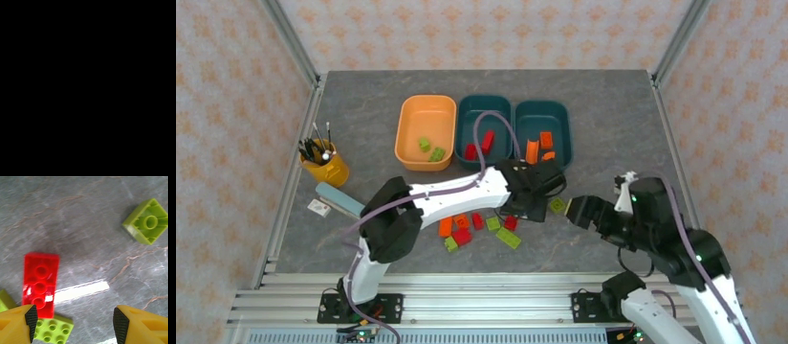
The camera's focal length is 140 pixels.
How far should the end effector advance along its axis to be level with the lime brick at (52, 328) (cm)? Leave out the unit. 3.7
Do I correct left or right to get aligned with the long red brick at (40, 281)? left
After a 2 centimeters push forward along its pointing axis, is the end effector still shy of the long red brick at (40, 281)? Yes.
